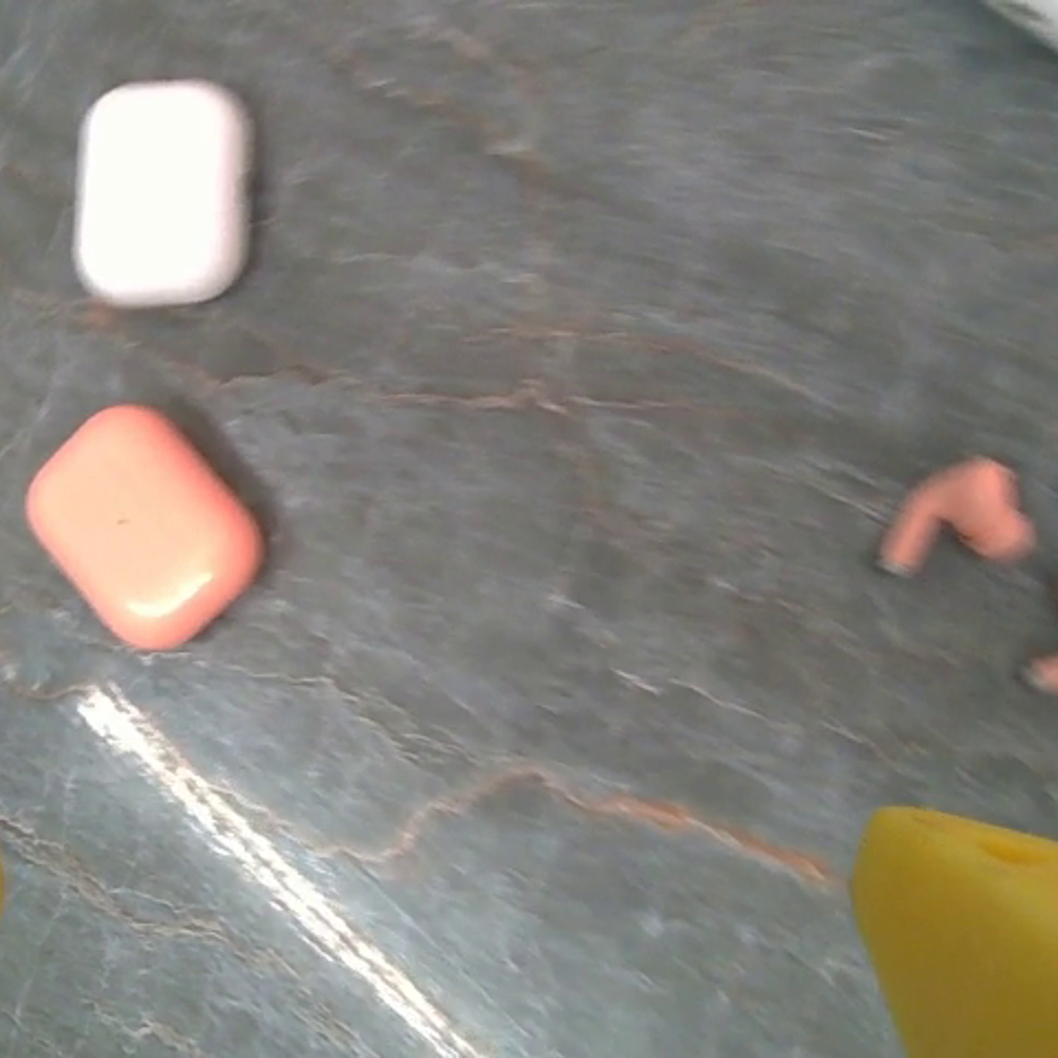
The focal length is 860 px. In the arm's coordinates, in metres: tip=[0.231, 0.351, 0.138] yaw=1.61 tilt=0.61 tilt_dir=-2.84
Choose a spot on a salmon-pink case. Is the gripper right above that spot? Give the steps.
Salmon-pink case: pixel (142, 525)
Spot straight below the gripper: (509, 731)
Gap right in the image ≈ -0.087 m
Gap up in the image ≈ 0.050 m
Image right, in the arm's axes = (cos(yaw), sin(yaw)) = (cos(1.61), sin(1.61)) = (-0.039, 0.999)
Image up, in the arm's axes = (-sin(yaw), cos(yaw)) = (-0.999, -0.039)
Move = gap right * image right + gap up * image up = -0.087 * (-0.039, 0.999) + 0.050 * (-0.999, -0.039) = (-0.047, -0.089) m
Target = tip + move = (0.231, 0.351) + (-0.047, -0.089) = (0.184, 0.262) m
Distance to move = sqrt((-0.047)^2 + (-0.089)^2) = 0.101 m
Lined up (within 0.02 m)? 0.101 >= 0.02, so no
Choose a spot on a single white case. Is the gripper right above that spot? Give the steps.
Single white case: pixel (164, 188)
Spot straight below the gripper: (509, 731)
Gap right in the image ≈ -0.085 m
Gap up in the image ≈ 0.137 m
Image right, in the arm's axes = (cos(yaw), sin(yaw)) = (cos(1.61), sin(1.61)) = (-0.039, 0.999)
Image up, in the arm's axes = (-sin(yaw), cos(yaw)) = (-0.999, -0.039)
Move = gap right * image right + gap up * image up = -0.085 * (-0.039, 0.999) + 0.137 * (-0.999, -0.039) = (-0.134, -0.090) m
Target = tip + move = (0.231, 0.351) + (-0.134, -0.090) = (0.097, 0.261) m
Distance to move = sqrt((-0.134)^2 + (-0.090)^2) = 0.161 m
Lined up (within 0.02 m)? 0.161 >= 0.02, so no
